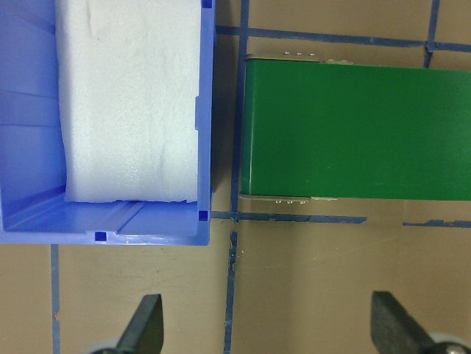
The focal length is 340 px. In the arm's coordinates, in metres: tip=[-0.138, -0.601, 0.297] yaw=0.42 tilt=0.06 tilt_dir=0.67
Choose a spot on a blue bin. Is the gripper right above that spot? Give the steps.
Blue bin: pixel (37, 215)
Spot straight below the gripper: (235, 199)
Offset right in the picture: about -0.215 m
Offset up in the picture: about 0.003 m
Picture right, in the arm's axes = (cos(yaw), sin(yaw)) = (cos(0.42), sin(0.42)) = (0.913, 0.408)
Picture up, in the arm's axes = (-sin(yaw), cos(yaw)) = (-0.408, 0.913)
Move = offset right * picture right + offset up * picture up = -0.215 * (0.913, 0.408) + 0.003 * (-0.408, 0.913) = (-0.198, -0.085) m
Target = tip + move = (-0.138, -0.601) + (-0.198, -0.085) = (-0.336, -0.686) m
Distance to move = sqrt((-0.198)^2 + (-0.085)^2) = 0.215 m
Lined up (within 0.02 m)? 0.215 >= 0.02, so no
